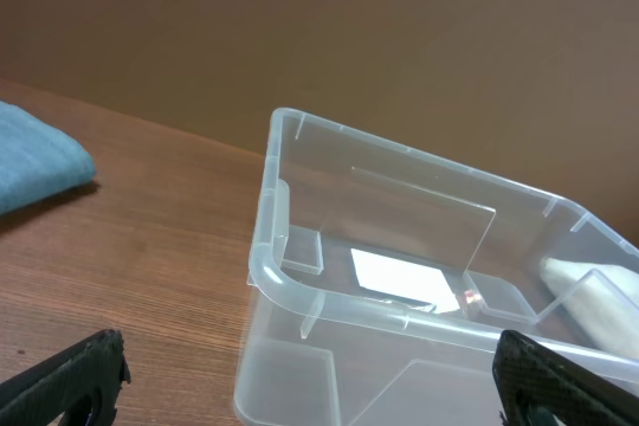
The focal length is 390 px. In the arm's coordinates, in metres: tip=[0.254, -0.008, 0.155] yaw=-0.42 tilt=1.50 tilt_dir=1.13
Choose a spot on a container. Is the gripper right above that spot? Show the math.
Container: pixel (301, 379)
Spot straight below the gripper: below the image
Gap right in the image ≈ 0.030 m
Gap up in the image ≈ 0.072 m
Image right, in the arm's axes = (cos(yaw), sin(yaw)) = (cos(-0.42), sin(-0.42)) = (0.913, -0.408)
Image up, in the arm's axes = (-sin(yaw), cos(yaw)) = (0.408, 0.913)
Move = gap right × image right + gap up × image up = 0.030 × (0.913, -0.408) + 0.072 × (0.408, 0.913) = (0.057, 0.053) m
Goal = tip + move = (0.254, -0.008) + (0.057, 0.053) = (0.311, 0.045) m
Distance to move = √(0.057² + 0.053²) = 0.078 m
Lined up (within 0.02 m)? 0.078 ≥ 0.02, so no
